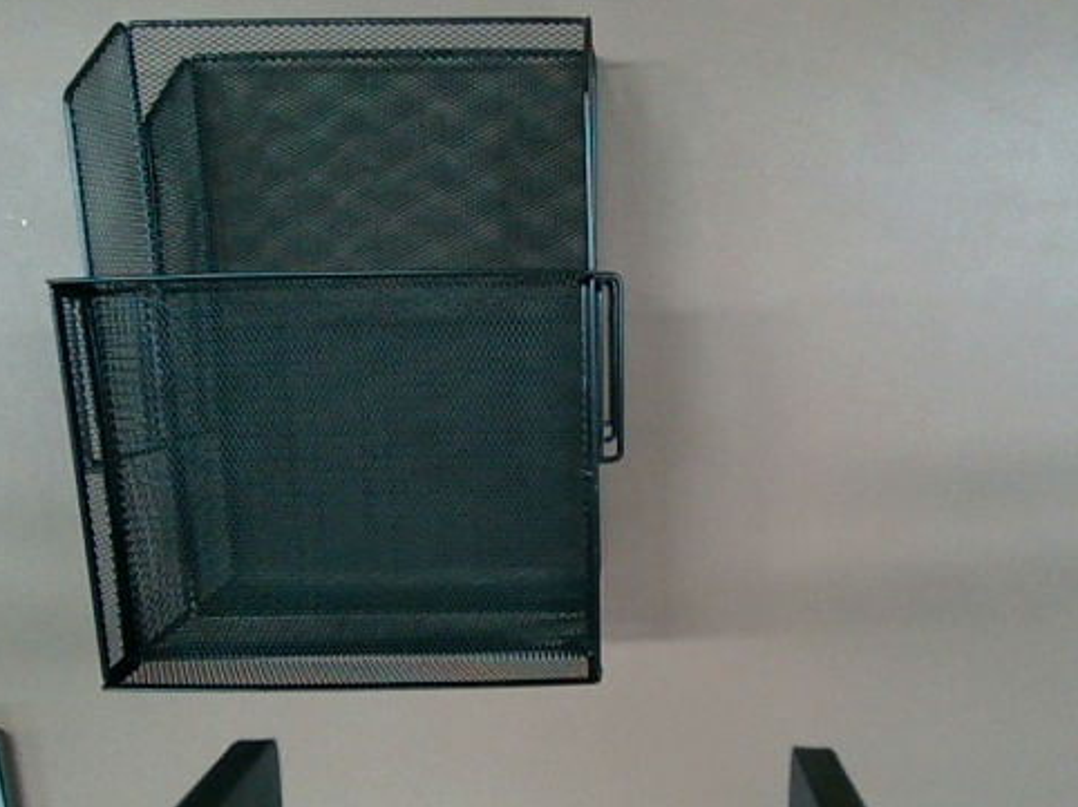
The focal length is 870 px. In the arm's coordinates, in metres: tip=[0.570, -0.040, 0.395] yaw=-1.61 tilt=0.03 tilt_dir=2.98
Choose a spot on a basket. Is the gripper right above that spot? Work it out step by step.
Basket: pixel (343, 381)
Spot straight below the gripper: (579, 457)
Error right in the image: about -0.147 m
Error up in the image: about 0.051 m
Image right, in the arm's axes = (cos(yaw), sin(yaw)) = (cos(-1.61), sin(-1.61)) = (-0.039, -0.999)
Image up, in the arm's axes = (-sin(yaw), cos(yaw)) = (0.999, -0.039)
Move = error right * image right + error up * image up = -0.147 * (-0.039, -0.999) + 0.051 * (0.999, -0.039) = (0.057, 0.145) m
Goal = tip + move = (0.570, -0.040) + (0.057, 0.145) = (0.627, 0.105) m
Distance to move = sqrt(0.057^2 + 0.145^2) = 0.156 m
Lined up (within 0.02 m)? 0.156 >= 0.02, so no
